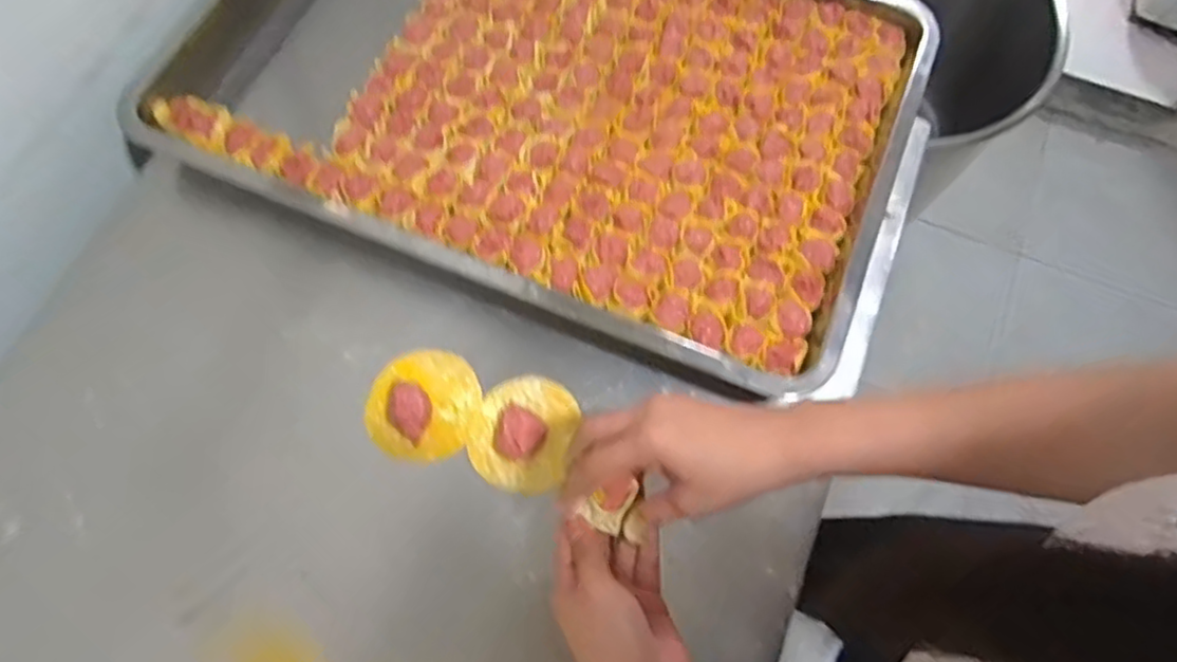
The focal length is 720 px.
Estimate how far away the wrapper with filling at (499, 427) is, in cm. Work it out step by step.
Endpoints: (540, 375), (505, 491)
Actual span ≈ 8.8 cm
Apparent span = √((540 - 505)² + (491 - 375)²) = 121 px
Depth = focal length × actual span / apparent span = 720 × 8.8 / 121 = 52.4 cm
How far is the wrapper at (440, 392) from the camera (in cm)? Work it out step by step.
Endpoints: (364, 407), (480, 406)
Actual span ≈ 8.6 cm
Apparent span = √((480 - 364)² + (407 - 406)²) = 116 px
Depth = focal length × actual span / apparent span = 720 × 8.6 / 116 = 53.4 cm
